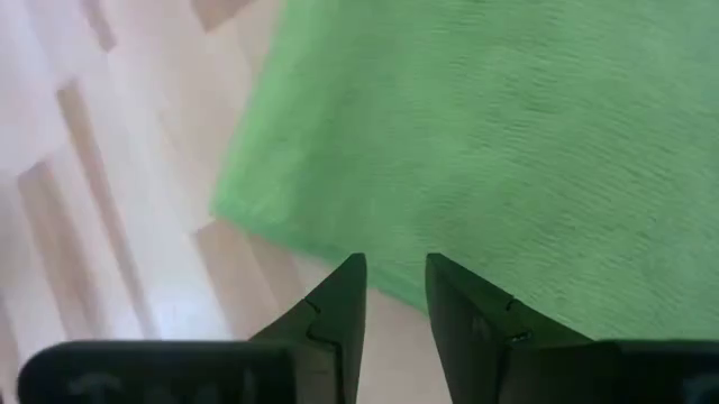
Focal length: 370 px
(1) I'd like to know which is nearer the camera: the spot at pixel (693, 77) or the spot at pixel (51, 300).
Solution: The spot at pixel (693, 77)
(2) How far is the spot at pixel (693, 77) located from the spot at pixel (513, 112) (inches)?
Solution: Approximately 2.0 inches
(3) Which is more close to camera, the spot at pixel (513, 112) or the spot at pixel (19, 166)?
Solution: The spot at pixel (513, 112)
(4) closer to camera: the spot at pixel (69, 112) or the spot at pixel (329, 205)?
Solution: The spot at pixel (329, 205)
(5) how far is it the spot at pixel (19, 166) to the spot at pixel (352, 349)
(in inches)
Solution: Approximately 8.9 inches
(6) Can you tell how far the spot at pixel (352, 349) is from the camera (inches)?
Solution: Approximately 2.8 inches
(7) Report the point-to-point distance between the spot at pixel (329, 205) and the spot at pixel (69, 112). (in inches)
Solution: Approximately 6.1 inches
